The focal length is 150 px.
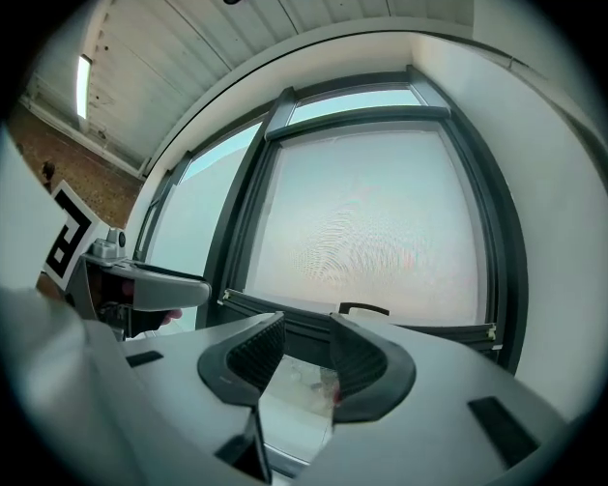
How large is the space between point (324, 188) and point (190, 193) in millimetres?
1225

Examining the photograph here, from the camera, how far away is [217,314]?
458 mm

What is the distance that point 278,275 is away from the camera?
0.491 m

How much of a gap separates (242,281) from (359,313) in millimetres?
418

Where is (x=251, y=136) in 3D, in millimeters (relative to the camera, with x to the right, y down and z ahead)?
(-405, -820, 946)

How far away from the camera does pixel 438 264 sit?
0.311 meters

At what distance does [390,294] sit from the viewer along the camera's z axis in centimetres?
34.3

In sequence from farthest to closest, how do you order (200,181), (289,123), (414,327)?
(200,181)
(289,123)
(414,327)

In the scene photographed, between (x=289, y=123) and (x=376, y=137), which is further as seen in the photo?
(x=289, y=123)

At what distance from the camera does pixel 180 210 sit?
108.7 cm

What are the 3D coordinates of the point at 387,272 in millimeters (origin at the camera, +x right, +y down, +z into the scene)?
(227, 82, 363)

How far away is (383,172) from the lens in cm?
45.1

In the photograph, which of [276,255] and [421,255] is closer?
[421,255]

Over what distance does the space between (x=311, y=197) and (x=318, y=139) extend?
13.21 inches

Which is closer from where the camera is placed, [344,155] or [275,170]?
[344,155]

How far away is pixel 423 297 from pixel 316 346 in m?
0.304

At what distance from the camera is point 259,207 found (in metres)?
0.594

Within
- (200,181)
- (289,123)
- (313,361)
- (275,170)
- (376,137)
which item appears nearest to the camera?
(313,361)

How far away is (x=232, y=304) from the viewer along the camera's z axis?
0.435 meters

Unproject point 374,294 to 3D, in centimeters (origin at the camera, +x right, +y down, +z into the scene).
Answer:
(19.0, 13.9, 36.0)

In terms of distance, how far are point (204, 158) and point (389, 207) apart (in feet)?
6.011

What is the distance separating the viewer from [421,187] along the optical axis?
1.252 feet

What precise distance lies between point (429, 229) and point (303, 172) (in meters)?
0.520
